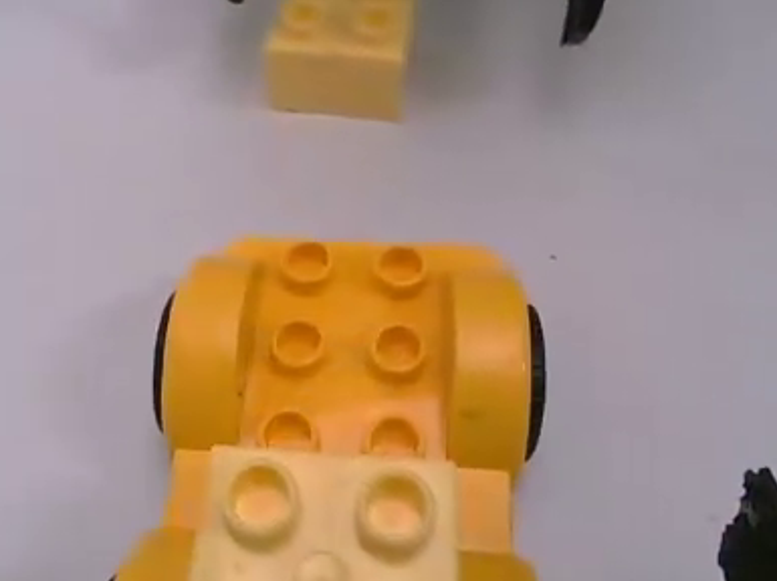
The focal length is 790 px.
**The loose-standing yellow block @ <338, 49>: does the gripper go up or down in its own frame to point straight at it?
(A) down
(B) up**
B

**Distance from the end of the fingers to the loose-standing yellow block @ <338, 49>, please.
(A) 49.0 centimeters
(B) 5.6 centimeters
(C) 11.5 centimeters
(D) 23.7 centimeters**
C

